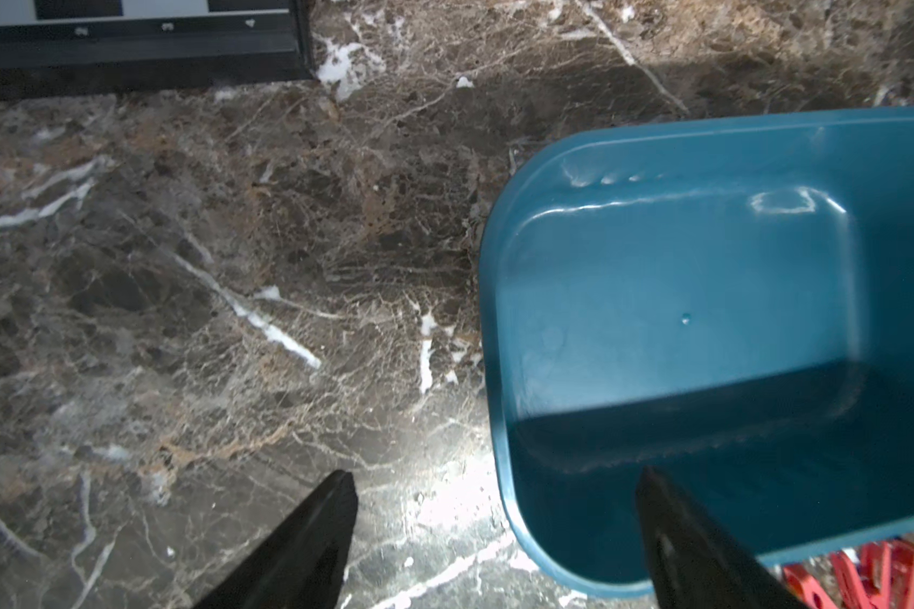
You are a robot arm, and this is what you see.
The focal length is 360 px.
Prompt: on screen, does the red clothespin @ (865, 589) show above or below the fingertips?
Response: below

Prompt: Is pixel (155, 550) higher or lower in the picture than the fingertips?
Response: lower

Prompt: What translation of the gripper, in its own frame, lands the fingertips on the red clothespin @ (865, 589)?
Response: 8.9in to the right, 6.6in down, 2.1in forward

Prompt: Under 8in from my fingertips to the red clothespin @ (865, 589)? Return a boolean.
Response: false

